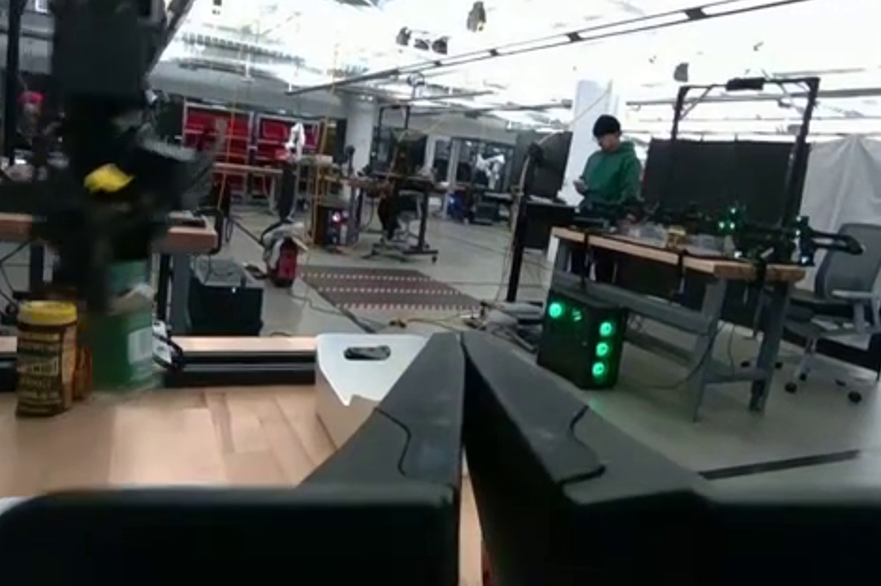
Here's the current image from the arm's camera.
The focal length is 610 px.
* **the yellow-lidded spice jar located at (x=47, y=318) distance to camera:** 57.3 centimeters.
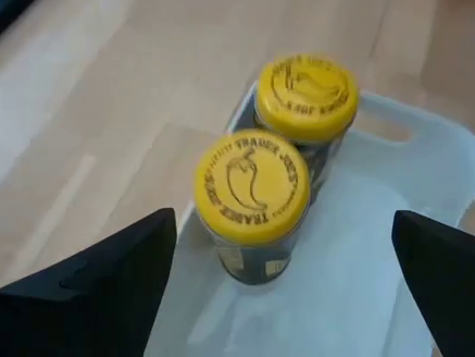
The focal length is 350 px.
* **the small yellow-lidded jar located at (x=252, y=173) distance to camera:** 14.5 centimeters.
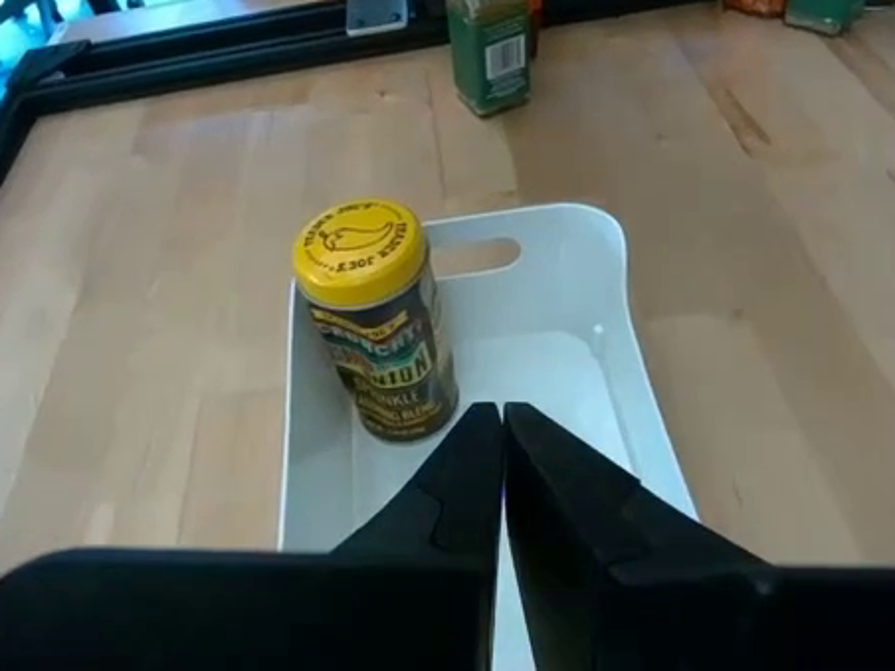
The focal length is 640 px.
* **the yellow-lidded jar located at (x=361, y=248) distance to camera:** 22.3 centimeters.
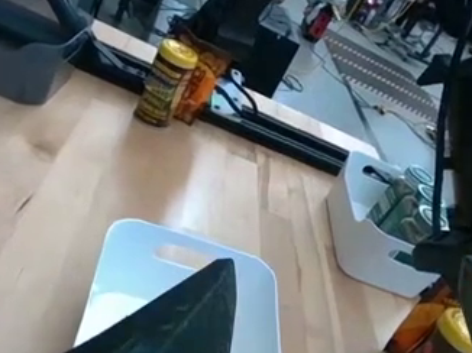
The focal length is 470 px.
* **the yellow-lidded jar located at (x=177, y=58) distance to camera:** 57.3 centimeters.
